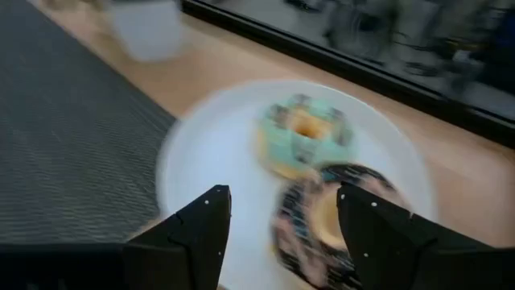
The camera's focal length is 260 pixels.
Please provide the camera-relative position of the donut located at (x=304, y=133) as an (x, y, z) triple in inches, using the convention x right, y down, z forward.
(1.5, -0.4, 8.4)
